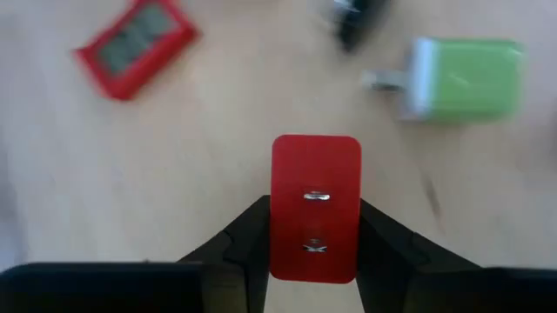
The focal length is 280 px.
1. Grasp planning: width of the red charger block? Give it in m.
approximately 0.027 m
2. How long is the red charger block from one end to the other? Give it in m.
approximately 0.044 m
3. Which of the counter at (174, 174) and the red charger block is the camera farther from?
the counter
